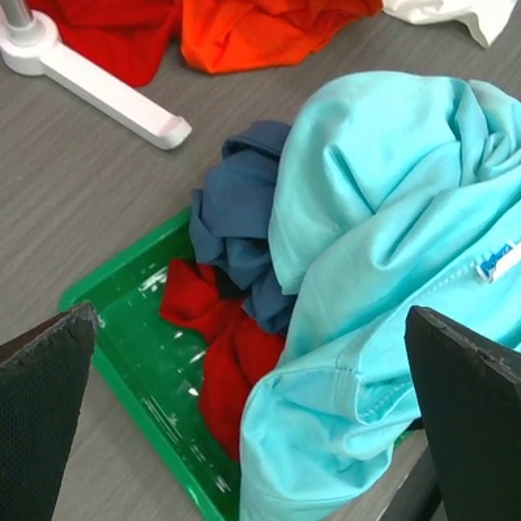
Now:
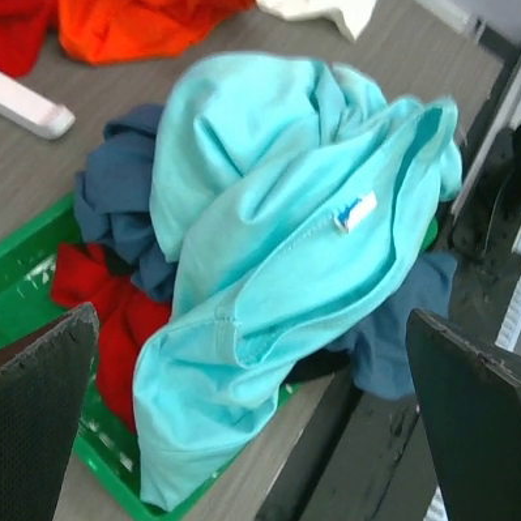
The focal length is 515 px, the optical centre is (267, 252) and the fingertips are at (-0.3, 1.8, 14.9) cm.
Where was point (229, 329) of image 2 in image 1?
[350, 382]
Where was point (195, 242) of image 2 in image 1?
[317, 280]
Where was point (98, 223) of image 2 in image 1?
[213, 246]
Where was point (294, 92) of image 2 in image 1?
[432, 116]
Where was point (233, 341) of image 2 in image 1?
[354, 396]
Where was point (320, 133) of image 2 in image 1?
[462, 165]
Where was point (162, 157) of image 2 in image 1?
[285, 183]
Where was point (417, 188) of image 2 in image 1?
out of view
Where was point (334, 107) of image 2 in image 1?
[478, 134]
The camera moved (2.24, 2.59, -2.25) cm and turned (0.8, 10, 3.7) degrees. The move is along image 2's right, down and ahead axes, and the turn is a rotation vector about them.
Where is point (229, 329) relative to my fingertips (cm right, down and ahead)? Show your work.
Match in image 1: (350, 382)
Lens distortion: small
With the camera's turn undone = (350, 382) rotated by (-0.8, -10, -3.7) degrees = (268, 385)
Disparity in y = 385 − 329 = 56 px
Pixels from centre = 385 − 252 = 133 px
Depth = (focal length × move down − pixels from centre × move ahead) ÷ disparity = (515 × 2.59 − 133 × (-2.25)) ÷ 56 = (1333.85 − (-299.25)) ÷ 56 = 1633.1 ÷ 56 = 29.2 cm
Right of the camera = (x − centre x) × depth ÷ focal length = (229 − 267) × 29.2 ÷ 515 = -2.2 cm
Down from the camera = (y − centre y) × depth ÷ focal length = (329 − 252) × 29.2 ÷ 515 = 4.4 cm
Offset = (right, down, depth) − fingertips = (-2.2, 4.4, 29.2) − (-0.3, 1.8, 14.9) = (-1.9, 2.6, 14.3) cm
If I closed now, would that point be between the fingertips? no
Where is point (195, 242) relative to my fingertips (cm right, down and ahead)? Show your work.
Match in image 1: (317, 280)
Lens distortion: small
With the camera's turn undone = (317, 280) rotated by (-0.8, -10, -3.7) degrees = (229, 287)
Disparity in y = 287 − 242 = 45 px
Pixels from centre = 287 − 252 = 35 px
Depth = (focal length × move down − pixels from centre × move ahead) ÷ disparity = (515 × 2.59 − 35 × (-2.25)) ÷ 45 = (1333.85 − (-78.75)) ÷ 45 = 1412.6 ÷ 45 = 31.4 cm
Right of the camera = (x − centre x) × depth ÷ focal length = (195 − 267) × 31.4 ÷ 515 = -4.4 cm
Down from the camera = (y − centre y) × depth ÷ focal length = (242 − 252) × 31.4 ÷ 515 = -0.6 cm
Offset = (right, down, depth) − fingertips = (-4.4, -0.6, 31.4) − (-0.3, 1.8, 14.9) = (-4.1, -2.4, 16.5) cm
If I closed now, would that point be between the fingertips? no
